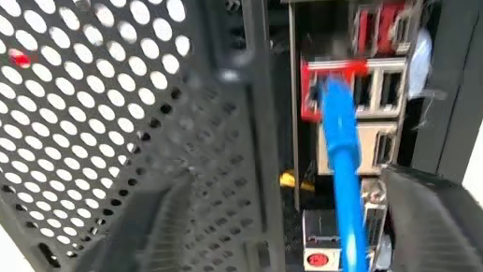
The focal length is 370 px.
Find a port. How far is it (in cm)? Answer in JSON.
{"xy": [390, 79], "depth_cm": 11.9}
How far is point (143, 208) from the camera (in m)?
0.077
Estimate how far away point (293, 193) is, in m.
0.145
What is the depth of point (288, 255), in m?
0.165
